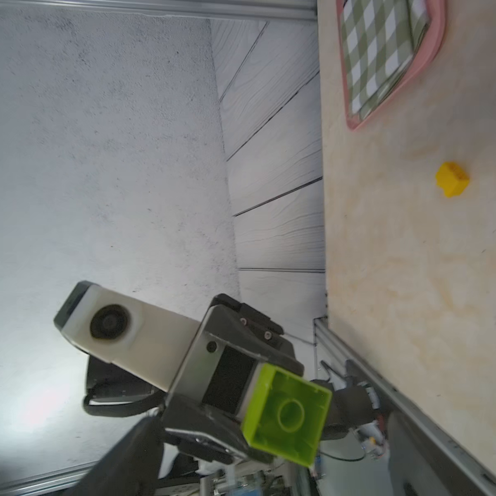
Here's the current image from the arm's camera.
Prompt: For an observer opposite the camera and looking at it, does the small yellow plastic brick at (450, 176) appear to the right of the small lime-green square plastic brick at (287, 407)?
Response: no

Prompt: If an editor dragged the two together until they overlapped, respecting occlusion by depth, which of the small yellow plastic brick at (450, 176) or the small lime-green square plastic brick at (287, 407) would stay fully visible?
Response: the small lime-green square plastic brick

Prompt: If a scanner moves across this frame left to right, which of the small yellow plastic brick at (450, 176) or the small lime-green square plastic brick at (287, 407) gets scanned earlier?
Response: the small lime-green square plastic brick

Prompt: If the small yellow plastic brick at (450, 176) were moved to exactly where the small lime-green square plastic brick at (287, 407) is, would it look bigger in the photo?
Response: yes

